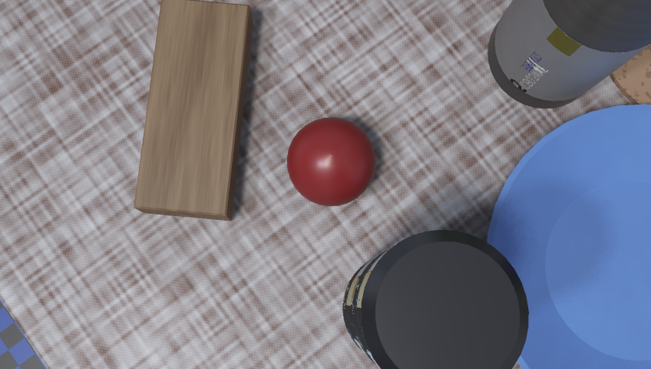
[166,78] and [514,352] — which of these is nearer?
[514,352]

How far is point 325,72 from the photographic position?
0.369 meters

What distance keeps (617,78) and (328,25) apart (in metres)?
0.153

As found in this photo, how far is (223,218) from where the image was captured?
34.6cm

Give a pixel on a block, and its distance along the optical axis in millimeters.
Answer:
(195, 110), 340 millimeters

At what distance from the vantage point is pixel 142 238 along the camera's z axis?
0.353 meters

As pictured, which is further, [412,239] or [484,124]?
[484,124]

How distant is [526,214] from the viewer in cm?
34.5

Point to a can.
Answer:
(437, 305)

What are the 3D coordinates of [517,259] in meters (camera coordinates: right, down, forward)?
(0.093, 0.036, 0.342)

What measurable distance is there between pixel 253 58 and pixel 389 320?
19.5 centimetres

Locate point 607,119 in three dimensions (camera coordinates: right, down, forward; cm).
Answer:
(13.8, -3.2, 34.5)

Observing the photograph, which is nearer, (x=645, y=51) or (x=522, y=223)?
(x=522, y=223)

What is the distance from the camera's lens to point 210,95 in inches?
13.44

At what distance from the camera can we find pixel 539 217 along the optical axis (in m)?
0.350

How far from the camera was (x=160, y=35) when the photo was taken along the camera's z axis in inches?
13.60

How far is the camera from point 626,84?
367 millimetres

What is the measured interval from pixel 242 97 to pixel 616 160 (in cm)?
19.1

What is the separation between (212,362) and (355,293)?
0.113 metres
